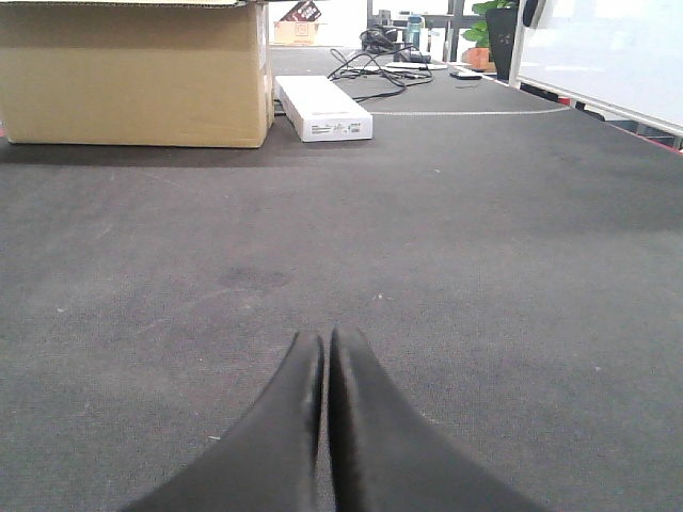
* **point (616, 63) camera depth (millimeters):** 1215
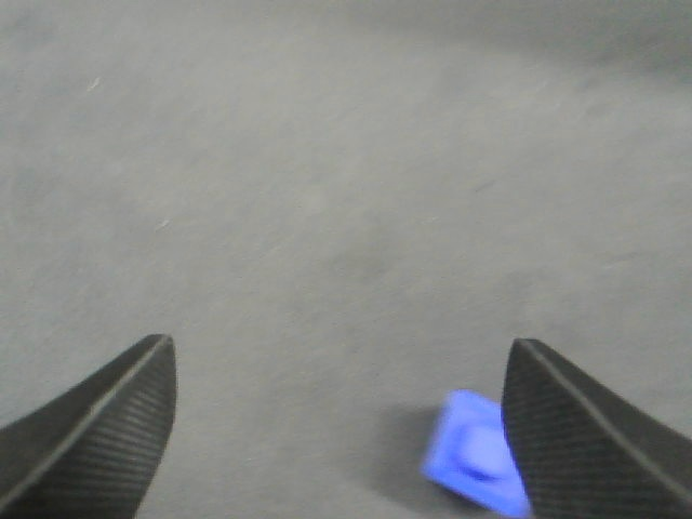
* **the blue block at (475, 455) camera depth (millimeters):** 248
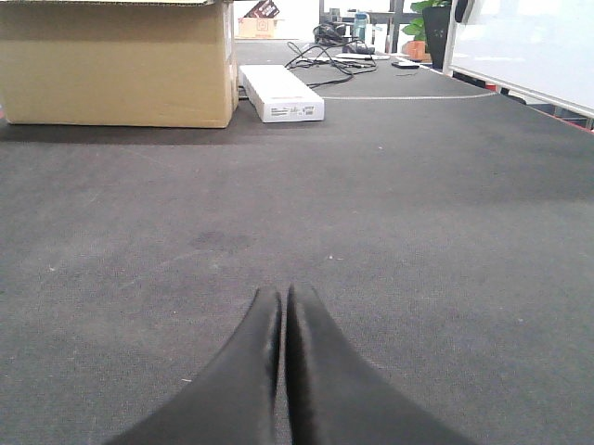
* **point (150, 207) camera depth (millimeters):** 603
